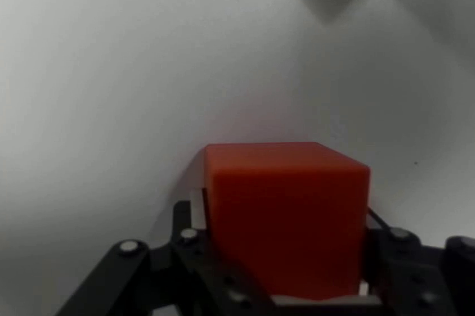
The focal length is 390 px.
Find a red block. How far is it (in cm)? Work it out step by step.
Position in the image: (286, 189)
Endpoints: (209, 220), (364, 220)
Span in the image = 364 - 209 = 155 px
Real span ~ 5.3 cm
Distance from the camera = focal length * real span / span in the image = 390 * 5.3 / 155 = 13.3 cm
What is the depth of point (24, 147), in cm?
16.7
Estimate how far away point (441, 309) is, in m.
0.08
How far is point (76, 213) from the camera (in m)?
0.17
